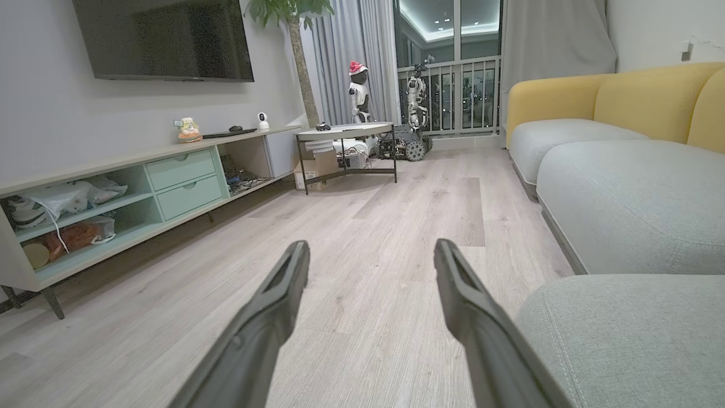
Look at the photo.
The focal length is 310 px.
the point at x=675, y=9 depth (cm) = 181
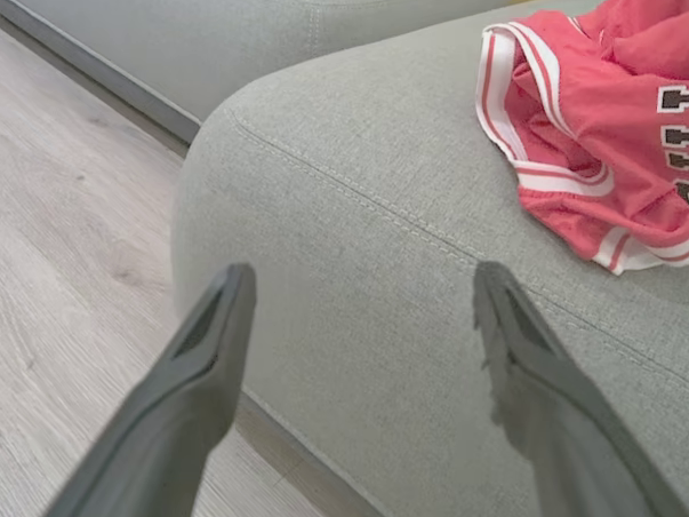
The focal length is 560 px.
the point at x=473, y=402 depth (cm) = 32
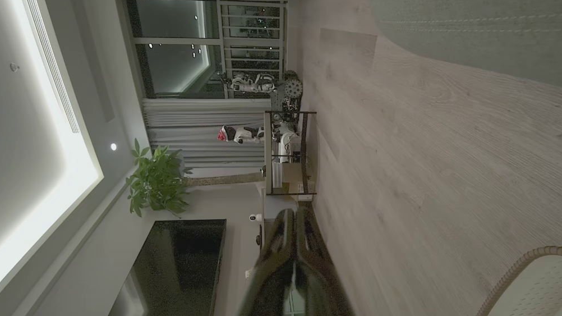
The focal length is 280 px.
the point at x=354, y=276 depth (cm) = 151
